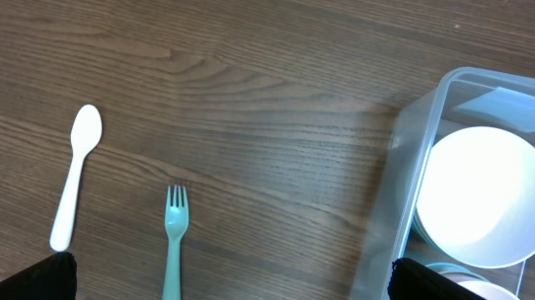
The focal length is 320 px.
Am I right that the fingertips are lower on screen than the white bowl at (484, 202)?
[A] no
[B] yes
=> B
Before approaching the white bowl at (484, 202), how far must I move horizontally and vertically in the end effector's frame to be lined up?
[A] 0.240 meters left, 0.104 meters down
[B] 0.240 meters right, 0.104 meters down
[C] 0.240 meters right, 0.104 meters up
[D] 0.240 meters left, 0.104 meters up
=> B
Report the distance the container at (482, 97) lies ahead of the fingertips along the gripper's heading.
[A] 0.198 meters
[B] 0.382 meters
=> A
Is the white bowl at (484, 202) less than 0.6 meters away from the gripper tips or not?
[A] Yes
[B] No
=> A
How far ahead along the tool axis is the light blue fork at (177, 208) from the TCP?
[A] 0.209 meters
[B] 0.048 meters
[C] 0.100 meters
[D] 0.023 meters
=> A
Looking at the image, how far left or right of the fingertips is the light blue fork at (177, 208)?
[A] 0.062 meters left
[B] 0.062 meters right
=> A
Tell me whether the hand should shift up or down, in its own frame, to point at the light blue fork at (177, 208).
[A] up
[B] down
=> B
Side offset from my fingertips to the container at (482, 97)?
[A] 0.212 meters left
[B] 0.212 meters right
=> B
